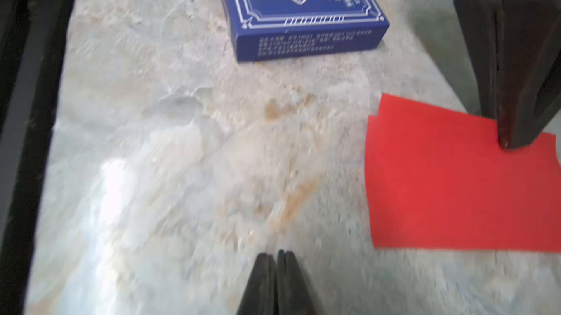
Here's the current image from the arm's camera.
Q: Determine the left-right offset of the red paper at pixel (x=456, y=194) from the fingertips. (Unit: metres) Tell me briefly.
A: Probably 0.089m to the right.
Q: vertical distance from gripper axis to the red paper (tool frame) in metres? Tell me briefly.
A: Shift 0.004m up to line up.
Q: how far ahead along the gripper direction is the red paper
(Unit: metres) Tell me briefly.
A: About 0.037m along the axis.
